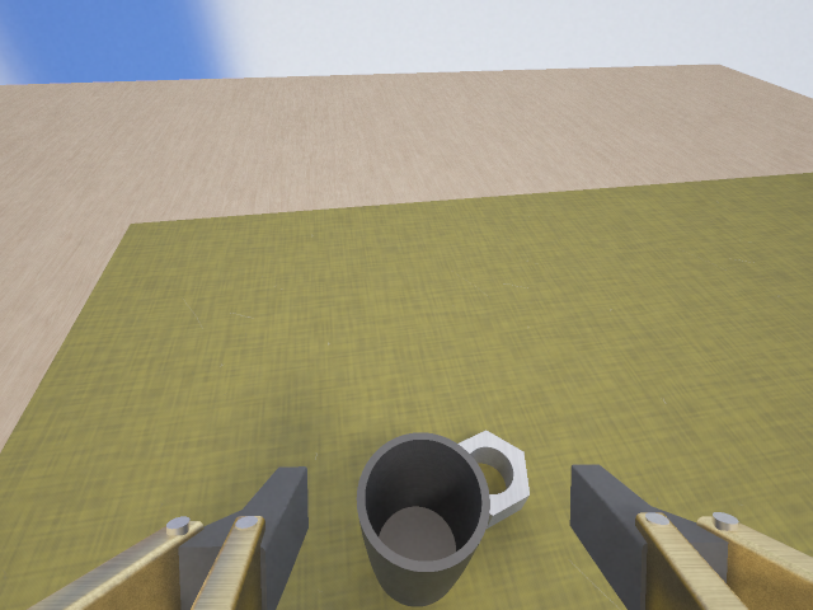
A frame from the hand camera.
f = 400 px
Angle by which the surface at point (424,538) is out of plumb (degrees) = 90
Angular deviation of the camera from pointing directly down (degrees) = 46
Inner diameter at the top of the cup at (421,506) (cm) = 4.2
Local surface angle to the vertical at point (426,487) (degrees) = 2
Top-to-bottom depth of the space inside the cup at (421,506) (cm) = 6.9
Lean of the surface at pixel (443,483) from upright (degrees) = 1
